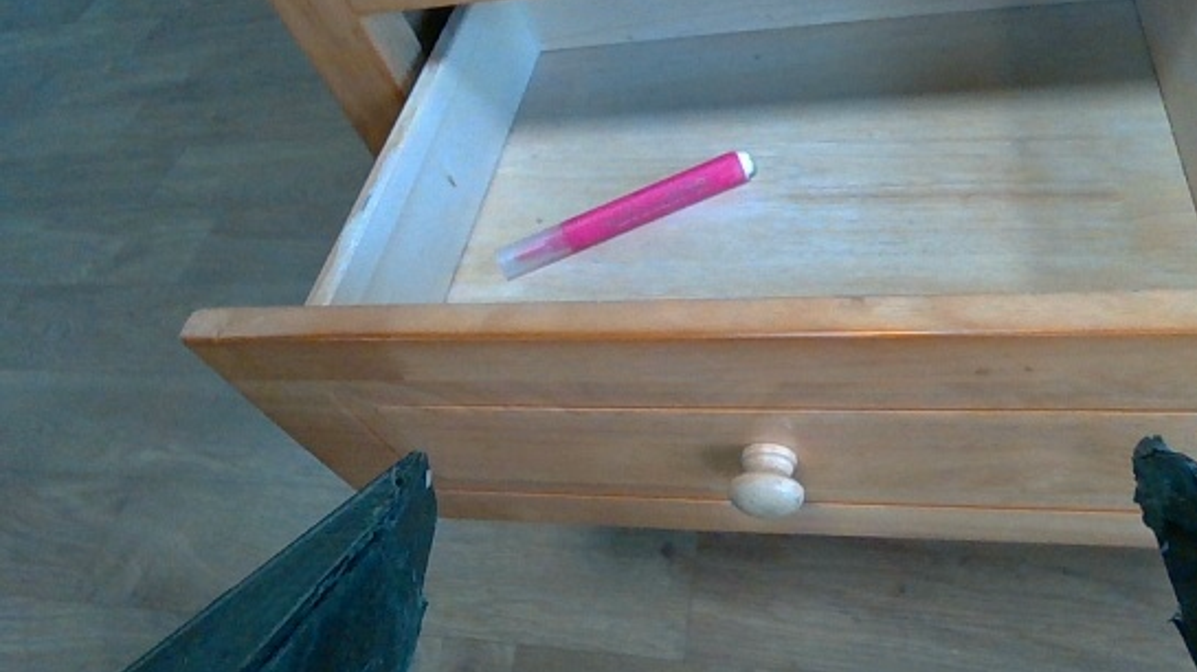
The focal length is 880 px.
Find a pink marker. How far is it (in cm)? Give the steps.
Location: (629, 216)
Edge pixels: (502, 265), (751, 161)
Apparent span = sqrt((751 - 502)^2 + (265 - 161)^2) = 270 px
Real span: about 12.9 cm
Distance = focal length * real span / apparent span = 880 * 12.9 / 270 = 42.0 cm
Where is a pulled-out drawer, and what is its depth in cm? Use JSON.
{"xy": [728, 315], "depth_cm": 24.7}
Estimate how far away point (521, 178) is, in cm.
46.1
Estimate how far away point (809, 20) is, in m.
0.49
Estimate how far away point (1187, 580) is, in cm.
9.2
